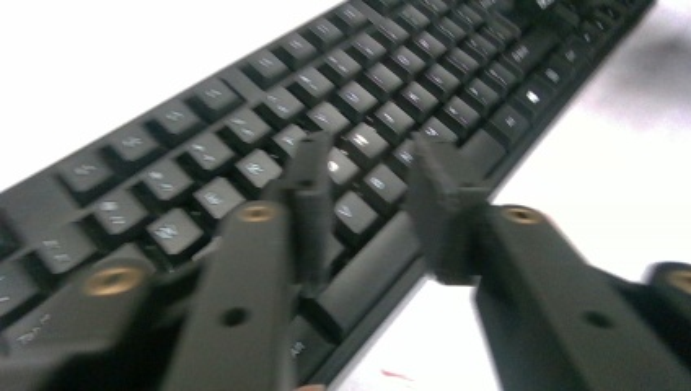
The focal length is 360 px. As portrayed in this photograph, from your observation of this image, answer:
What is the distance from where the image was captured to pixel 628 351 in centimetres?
4.7

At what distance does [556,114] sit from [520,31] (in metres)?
0.057

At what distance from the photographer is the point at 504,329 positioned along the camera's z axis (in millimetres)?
67

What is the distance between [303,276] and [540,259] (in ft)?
0.173

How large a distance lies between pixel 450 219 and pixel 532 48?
16.9cm

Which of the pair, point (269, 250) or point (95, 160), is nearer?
point (269, 250)

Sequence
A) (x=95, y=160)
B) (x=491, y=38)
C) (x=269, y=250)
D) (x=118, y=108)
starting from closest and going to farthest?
1. (x=269, y=250)
2. (x=95, y=160)
3. (x=118, y=108)
4. (x=491, y=38)

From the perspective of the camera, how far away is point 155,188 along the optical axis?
5.08 inches

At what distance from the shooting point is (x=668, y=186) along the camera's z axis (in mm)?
190

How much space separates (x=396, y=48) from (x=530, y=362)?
16.4cm

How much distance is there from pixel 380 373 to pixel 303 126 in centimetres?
10.3

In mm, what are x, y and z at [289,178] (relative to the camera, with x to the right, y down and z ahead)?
(-14, -4, 87)

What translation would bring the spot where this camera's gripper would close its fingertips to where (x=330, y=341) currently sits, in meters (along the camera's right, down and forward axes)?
(-0.010, 0.053, 0.010)

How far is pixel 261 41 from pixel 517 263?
18.7 centimetres

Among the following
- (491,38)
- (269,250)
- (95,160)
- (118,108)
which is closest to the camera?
(269,250)

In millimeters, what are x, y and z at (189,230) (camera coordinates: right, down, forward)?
(-55, 12, 124)

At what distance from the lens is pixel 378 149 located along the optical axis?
0.496ft

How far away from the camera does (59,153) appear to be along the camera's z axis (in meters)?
0.151

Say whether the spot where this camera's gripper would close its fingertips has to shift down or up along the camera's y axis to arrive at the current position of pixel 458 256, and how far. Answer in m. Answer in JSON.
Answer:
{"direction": "down", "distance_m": 0.019}

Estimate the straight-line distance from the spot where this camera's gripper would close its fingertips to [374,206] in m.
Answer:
0.035

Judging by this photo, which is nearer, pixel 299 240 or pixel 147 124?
pixel 299 240

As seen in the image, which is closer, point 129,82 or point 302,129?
point 302,129

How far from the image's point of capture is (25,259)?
115 mm

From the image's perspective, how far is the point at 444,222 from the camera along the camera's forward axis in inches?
3.18

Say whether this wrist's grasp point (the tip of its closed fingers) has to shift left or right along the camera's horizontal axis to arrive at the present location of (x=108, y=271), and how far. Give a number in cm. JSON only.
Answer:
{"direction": "left", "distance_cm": 4.7}

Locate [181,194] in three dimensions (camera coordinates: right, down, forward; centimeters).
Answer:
(-6.1, 0.0, 13.1)

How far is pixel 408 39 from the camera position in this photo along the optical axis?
0.187 meters
